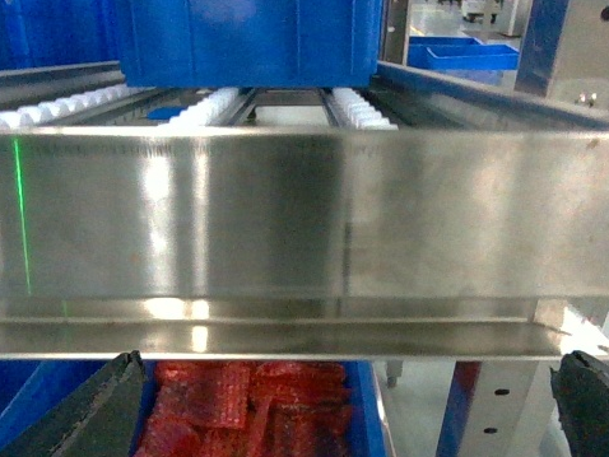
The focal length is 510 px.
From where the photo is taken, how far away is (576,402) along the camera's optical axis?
3.61 inches

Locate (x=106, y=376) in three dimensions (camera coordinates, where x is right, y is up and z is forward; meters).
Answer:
(-0.035, -0.026, 0.088)

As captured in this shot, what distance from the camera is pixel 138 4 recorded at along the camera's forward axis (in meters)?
0.624

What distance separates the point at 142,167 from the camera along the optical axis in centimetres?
19.7

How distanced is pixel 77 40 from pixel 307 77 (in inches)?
16.16

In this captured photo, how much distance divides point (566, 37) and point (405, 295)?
0.604 feet

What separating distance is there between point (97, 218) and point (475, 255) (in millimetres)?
153

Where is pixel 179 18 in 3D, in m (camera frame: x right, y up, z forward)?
(-0.152, 0.255, 0.630)

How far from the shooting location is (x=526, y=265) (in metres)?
0.209

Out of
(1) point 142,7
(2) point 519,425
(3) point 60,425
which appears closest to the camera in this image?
(3) point 60,425

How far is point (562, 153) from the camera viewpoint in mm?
194

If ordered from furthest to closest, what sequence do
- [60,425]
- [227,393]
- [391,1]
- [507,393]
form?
[391,1], [227,393], [507,393], [60,425]

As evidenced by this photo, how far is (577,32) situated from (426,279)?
18.0cm

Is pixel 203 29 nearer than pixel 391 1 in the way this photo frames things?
Yes

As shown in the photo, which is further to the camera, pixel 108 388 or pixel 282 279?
pixel 282 279

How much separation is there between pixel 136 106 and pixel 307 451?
0.504 m

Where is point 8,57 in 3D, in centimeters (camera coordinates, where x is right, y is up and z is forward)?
(-37.2, 21.4, 64.6)

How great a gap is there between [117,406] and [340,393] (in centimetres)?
71.5

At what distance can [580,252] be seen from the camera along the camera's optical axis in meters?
0.207

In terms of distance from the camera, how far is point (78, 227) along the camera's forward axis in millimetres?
205

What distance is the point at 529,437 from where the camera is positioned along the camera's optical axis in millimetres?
502

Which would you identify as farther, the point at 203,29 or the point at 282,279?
the point at 203,29

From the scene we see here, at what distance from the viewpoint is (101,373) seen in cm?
8.9
